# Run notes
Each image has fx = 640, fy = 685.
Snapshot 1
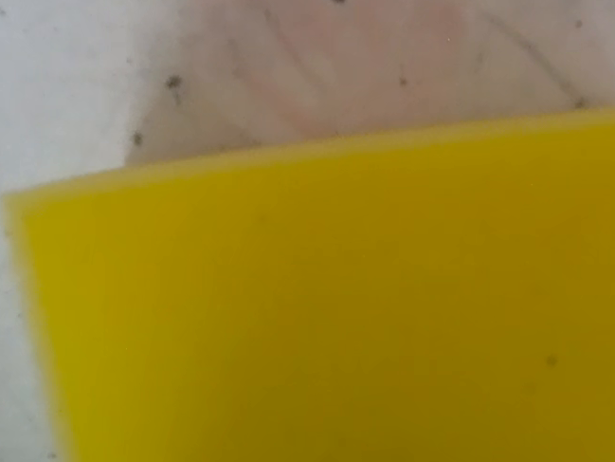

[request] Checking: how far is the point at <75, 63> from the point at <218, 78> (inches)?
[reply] 0.8 in
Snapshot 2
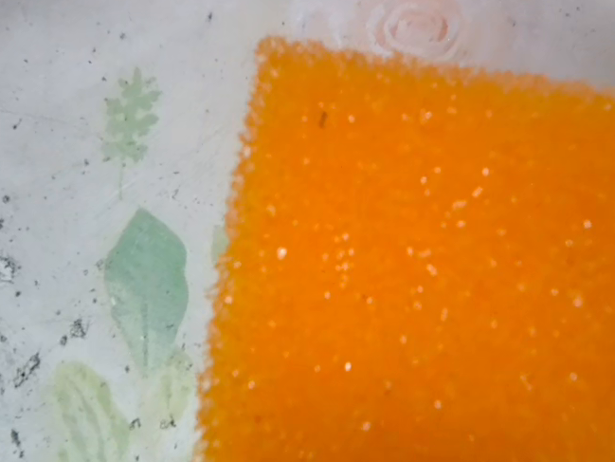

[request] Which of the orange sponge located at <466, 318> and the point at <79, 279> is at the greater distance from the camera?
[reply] The point at <79, 279>
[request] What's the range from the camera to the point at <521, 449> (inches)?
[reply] 3.0 in
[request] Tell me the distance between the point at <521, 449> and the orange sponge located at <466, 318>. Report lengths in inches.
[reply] 0.7 in
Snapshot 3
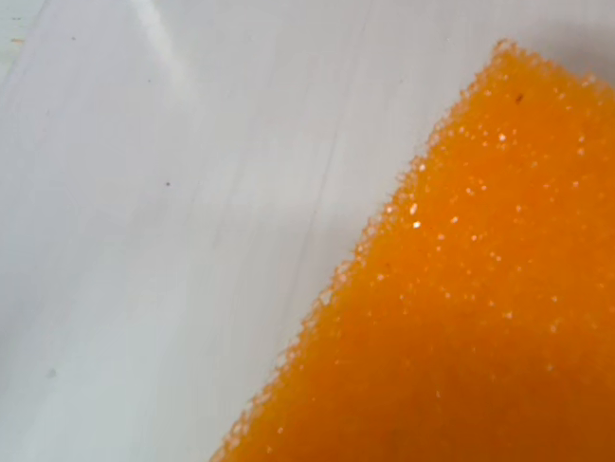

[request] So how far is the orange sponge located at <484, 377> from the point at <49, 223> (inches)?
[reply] 4.8 in
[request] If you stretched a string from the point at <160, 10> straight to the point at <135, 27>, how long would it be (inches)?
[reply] 0.4 in
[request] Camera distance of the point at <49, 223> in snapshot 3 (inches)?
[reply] 7.0 in
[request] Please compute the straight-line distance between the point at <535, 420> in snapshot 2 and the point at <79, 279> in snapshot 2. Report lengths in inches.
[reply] 7.8 in
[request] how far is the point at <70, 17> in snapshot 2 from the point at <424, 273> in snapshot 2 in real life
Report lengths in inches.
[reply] 9.0 in
